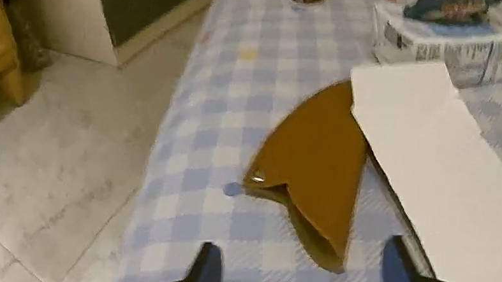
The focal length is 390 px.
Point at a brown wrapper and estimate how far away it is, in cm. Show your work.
Position in the image: (312, 160)
Opposite edges: (253, 157), (360, 180)
Apparent size = sqrt((360 - 253)^2 + (180 - 157)^2) = 109 px
Real size ≈ 5.5 cm
Distance from the camera = focal length * real size / apparent size = 390 * 5.5 / 109 = 19.7 cm
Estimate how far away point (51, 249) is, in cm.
62.8
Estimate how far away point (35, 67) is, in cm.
103.3
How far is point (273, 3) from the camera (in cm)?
35.6
